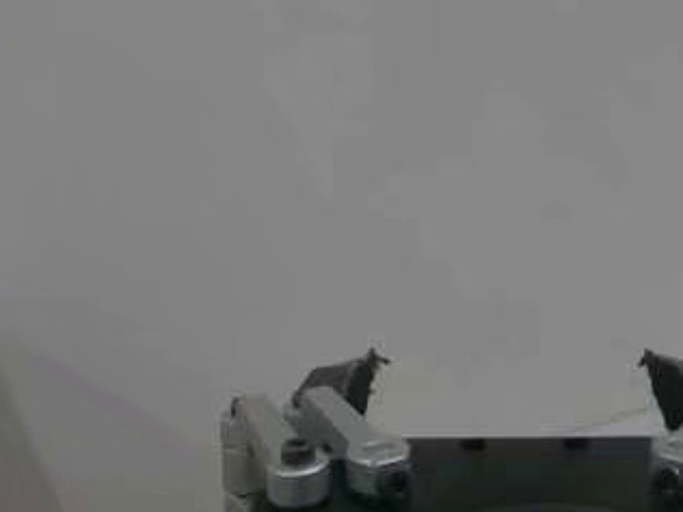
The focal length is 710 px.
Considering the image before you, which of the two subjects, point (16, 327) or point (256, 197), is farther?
point (16, 327)

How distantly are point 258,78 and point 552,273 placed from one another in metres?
0.30

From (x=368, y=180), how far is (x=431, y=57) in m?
0.12

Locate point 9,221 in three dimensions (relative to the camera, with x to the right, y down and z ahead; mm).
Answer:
(-273, -31, 655)

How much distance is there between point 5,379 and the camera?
0.70 m

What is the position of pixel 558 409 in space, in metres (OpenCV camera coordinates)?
(0.197, 0.140, 0.632)

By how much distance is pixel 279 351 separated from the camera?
2.147ft

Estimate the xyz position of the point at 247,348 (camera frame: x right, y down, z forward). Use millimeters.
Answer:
(-78, 80, 658)

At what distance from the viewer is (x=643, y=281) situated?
0.59 m

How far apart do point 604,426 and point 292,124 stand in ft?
1.24

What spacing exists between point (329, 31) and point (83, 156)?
0.755 ft

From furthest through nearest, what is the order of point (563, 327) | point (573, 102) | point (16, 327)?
point (16, 327), point (563, 327), point (573, 102)

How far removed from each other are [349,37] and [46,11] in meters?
0.24

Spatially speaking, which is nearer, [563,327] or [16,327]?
[563,327]

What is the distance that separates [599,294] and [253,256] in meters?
0.30

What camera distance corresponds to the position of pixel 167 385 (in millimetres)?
678

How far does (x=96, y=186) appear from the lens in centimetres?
63.7

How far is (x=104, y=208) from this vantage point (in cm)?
64.1

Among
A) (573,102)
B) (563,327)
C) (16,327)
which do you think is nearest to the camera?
(573,102)

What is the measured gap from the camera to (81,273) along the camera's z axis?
660 millimetres

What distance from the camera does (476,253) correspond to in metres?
0.61

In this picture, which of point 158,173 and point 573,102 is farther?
point 158,173

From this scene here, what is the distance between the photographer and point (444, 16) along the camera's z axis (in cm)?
55.9
